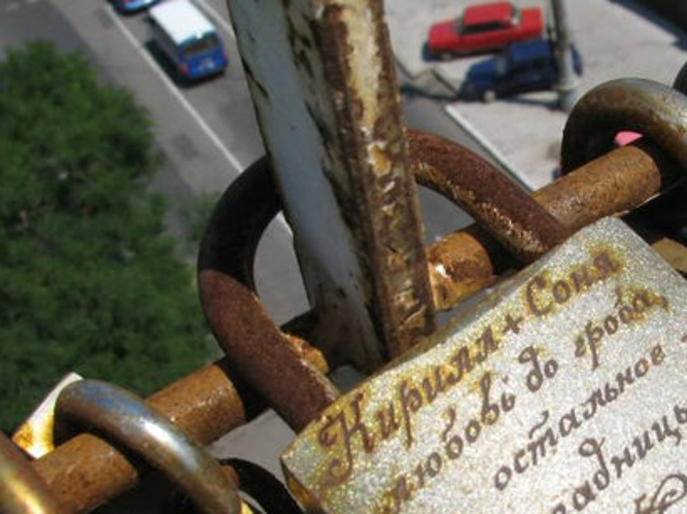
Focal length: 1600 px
**Tell me the distance from the viewpoint to the point at (483,221). [mm]**
approx. 226 millimeters

**Where along the depth axis is the rusty padlock at (563,459), counting from the camera in mm?**
approx. 222 millimeters

**How far away does the rusty metal shackle at (248,310) sit from the point where this was shot in mm?**
approx. 219 millimeters

